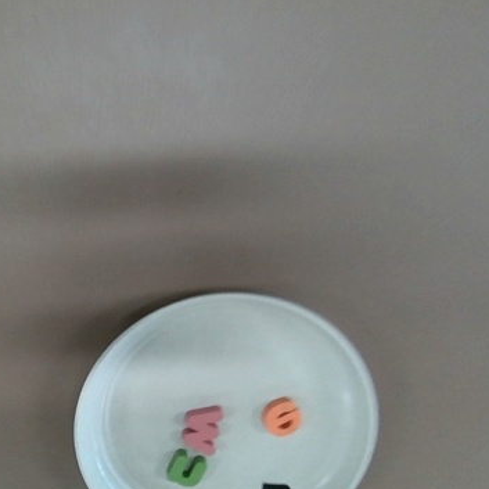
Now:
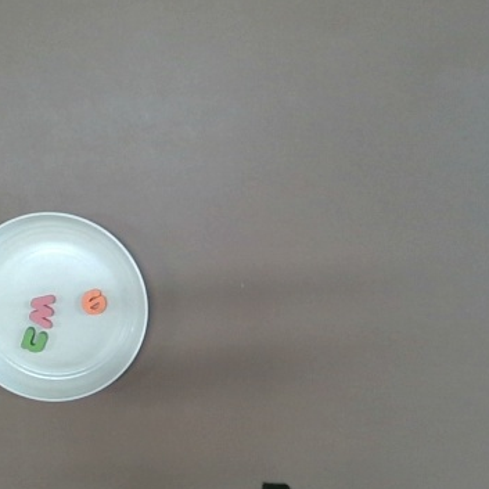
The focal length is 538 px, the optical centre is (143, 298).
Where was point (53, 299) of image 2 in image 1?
[219, 412]
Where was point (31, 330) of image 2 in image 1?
[181, 453]
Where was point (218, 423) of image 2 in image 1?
out of view
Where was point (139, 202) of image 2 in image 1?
[368, 269]
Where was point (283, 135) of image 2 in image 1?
out of view
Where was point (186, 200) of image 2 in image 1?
[444, 265]
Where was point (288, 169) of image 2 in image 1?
out of view
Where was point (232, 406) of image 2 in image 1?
out of view
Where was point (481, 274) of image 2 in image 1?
out of view
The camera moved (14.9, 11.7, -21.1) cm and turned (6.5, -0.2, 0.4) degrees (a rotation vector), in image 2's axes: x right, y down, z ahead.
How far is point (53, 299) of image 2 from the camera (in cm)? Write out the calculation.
Same point in image 1: (219, 412)
Lens distortion: small
Corrected for the turn = (219, 412) rotated by (-6.5, 0.2, -0.4) degrees = (224, 477)
Disparity in y = 477 - 299 = 178 px
Pixels from centre = 477 - 298 = 179 px
Depth = (focal length * move down - pixels from centre * move ahead) / disparity = (538 * 11.7 - 179 * (-21.1)) / 178 = (6294.6 - (-3776.9)) / 178 = 10071.5 / 178 = 56.6 cm
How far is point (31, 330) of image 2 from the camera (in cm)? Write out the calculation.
Same point in image 1: (181, 453)
Lens distortion: small
Corrected for the turn = (181, 453) rotated by (-6.5, 0.2, -0.4) degrees = (186, 521)
Disparity in y = 521 - 330 = 191 px
Pixels from centre = 521 - 298 = 223 px
Depth = (focal length * move down - pixels from centre * move ahead) / disparity = (538 * 11.7 - 223 * (-21.1)) / 191 = (6294.6 - (-4705.3)) / 191 = 10999.9 / 191 = 57.6 cm
